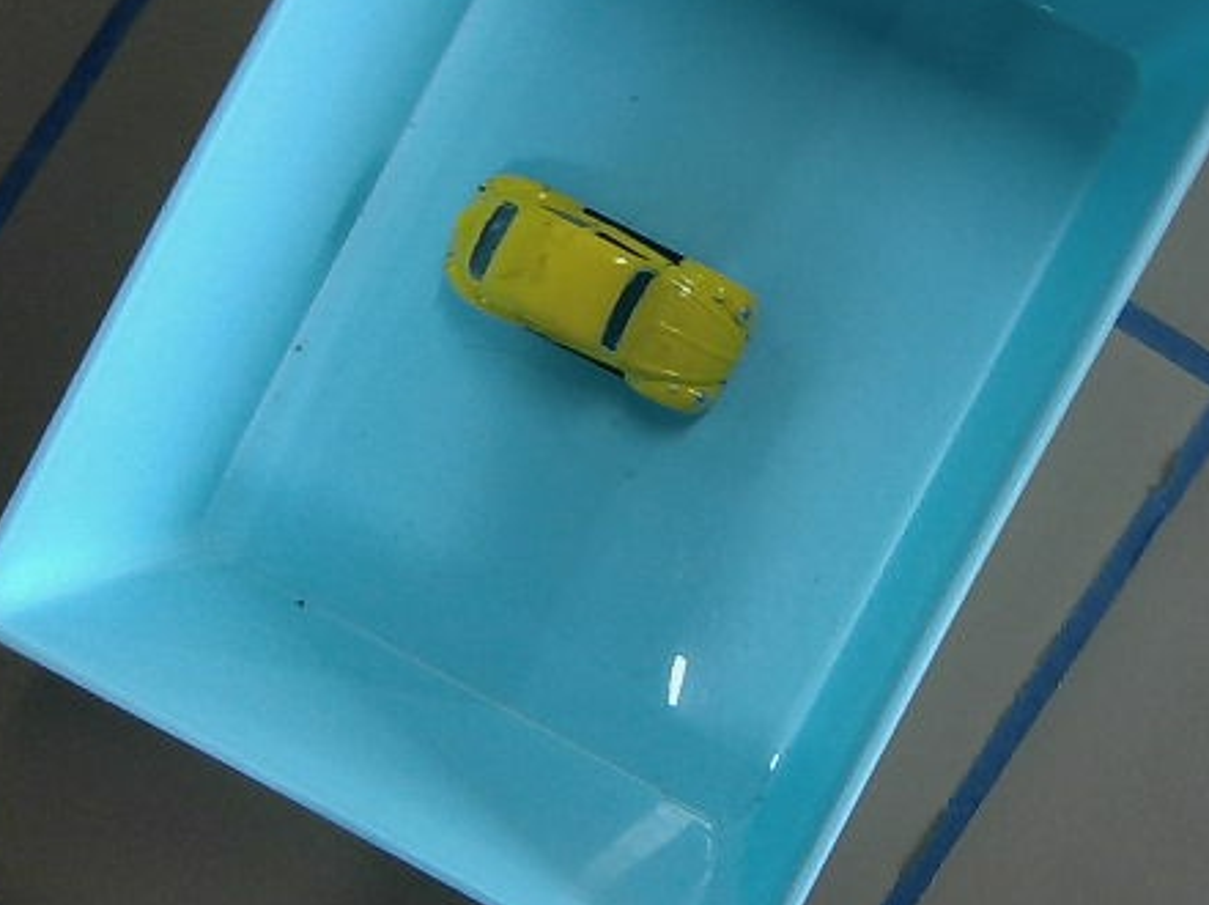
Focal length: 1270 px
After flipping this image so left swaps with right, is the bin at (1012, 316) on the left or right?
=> Left
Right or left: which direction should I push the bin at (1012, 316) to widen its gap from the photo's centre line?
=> Right
